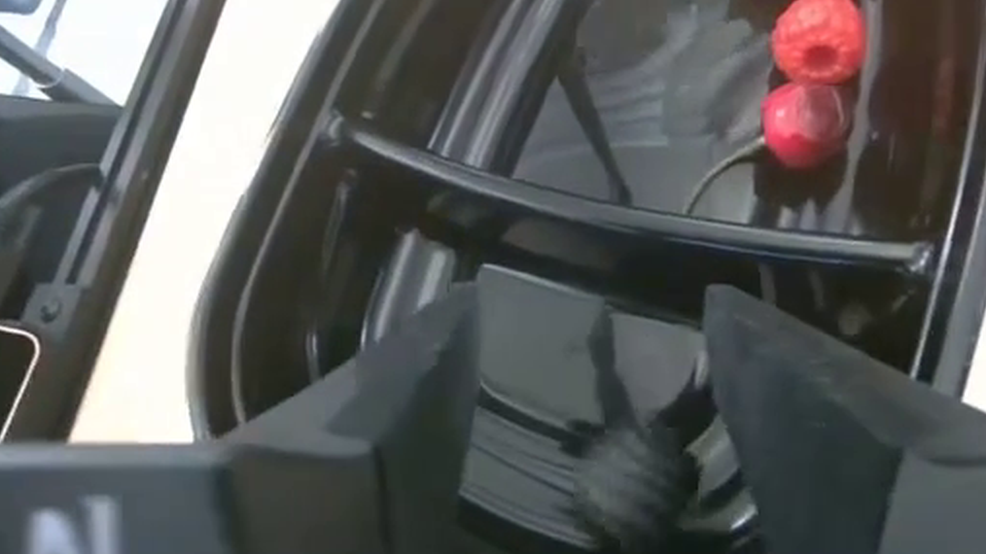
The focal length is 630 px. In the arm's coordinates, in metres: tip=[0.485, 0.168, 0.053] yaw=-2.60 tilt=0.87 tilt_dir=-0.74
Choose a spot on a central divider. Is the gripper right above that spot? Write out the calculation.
Central divider: at (621, 214)
Where the gripper would land: (652, 383)
Error right in the image ≈ 0.001 m
Error up in the image ≈ 0.029 m
Image right, in the arm's axes = (cos(yaw), sin(yaw)) = (cos(-2.60), sin(-2.60)) = (-0.857, -0.516)
Image up, in the arm's axes = (-sin(yaw), cos(yaw)) = (0.516, -0.857)
Move = error right × image right + error up × image up = 0.001 × (-0.857, -0.516) + 0.029 × (0.516, -0.857) = (0.014, -0.025) m
Target = tip + move = (0.485, 0.168) + (0.014, -0.025) = (0.499, 0.143) m
Distance to move = √(0.014² + (-0.025)²) = 0.029 m
Lined up (within 0.02 m)? 0.029 ≥ 0.02, so no
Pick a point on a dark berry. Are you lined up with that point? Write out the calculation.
Dark berry: at (631, 475)
Where the gripper would land: (652, 383)
Error right in the image ≈ -0.005 m
Error up in the image ≈ -0.020 m
Image right, in the arm's axes = (cos(yaw), sin(yaw)) = (cos(-2.60), sin(-2.60)) = (-0.857, -0.516)
Image up, in the arm's axes = (-sin(yaw), cos(yaw)) = (0.516, -0.857)
Move = error right × image right + error up × image up = -0.005 × (-0.857, -0.516) + (-0.020) × (0.516, -0.857) = (-0.006, 0.020) m
Target = tip + move = (0.485, 0.168) + (-0.006, 0.020) = (0.479, 0.188) m
Distance to move = √((-0.006)² + 0.020²) = 0.021 m
Lined up (within 0.02 m)? 0.021 ≥ 0.02, so no
